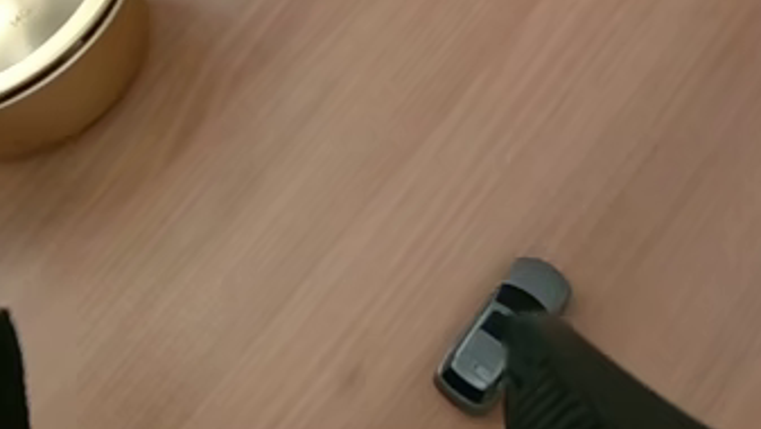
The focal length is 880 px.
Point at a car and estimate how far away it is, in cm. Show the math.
Pixel: (534, 290)
Endpoints: (453, 403), (552, 266)
Apparent size = sqrt((552 - 453)**2 + (403 - 266)**2) = 169 px
Physical size ~ 6.7 cm
Distance from the camera = focal length * physical size / apparent size = 880 * 6.7 / 169 = 34.9 cm
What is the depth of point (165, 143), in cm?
42.6
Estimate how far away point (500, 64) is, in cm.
42.1
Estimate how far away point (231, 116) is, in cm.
42.8
